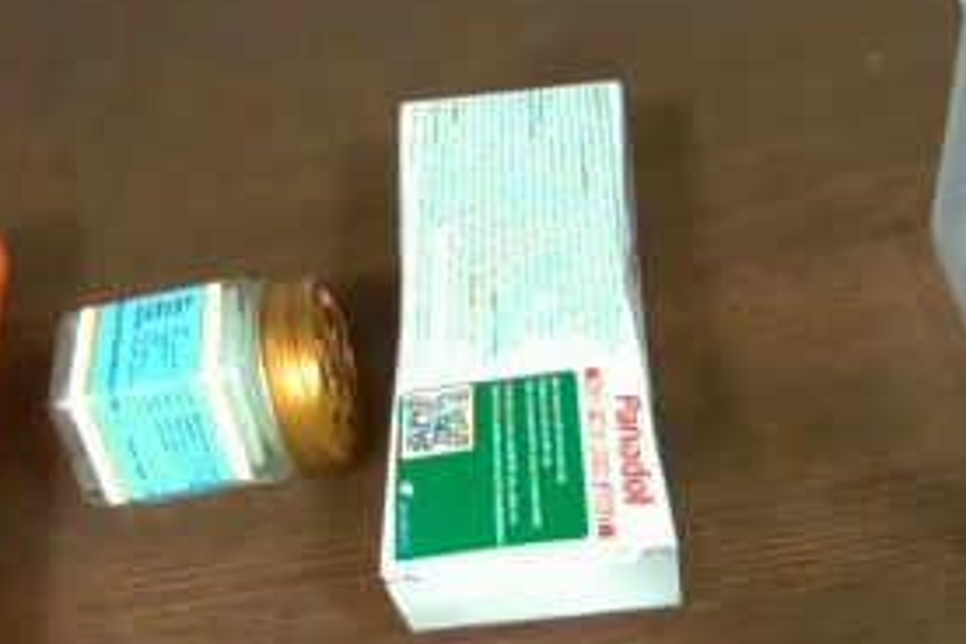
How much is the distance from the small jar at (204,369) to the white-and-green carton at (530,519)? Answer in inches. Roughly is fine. 3
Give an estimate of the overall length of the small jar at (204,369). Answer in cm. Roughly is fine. 6
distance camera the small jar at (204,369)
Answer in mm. 212
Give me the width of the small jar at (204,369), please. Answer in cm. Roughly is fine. 4
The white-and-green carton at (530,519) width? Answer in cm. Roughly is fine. 5
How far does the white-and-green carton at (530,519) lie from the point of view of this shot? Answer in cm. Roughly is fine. 20
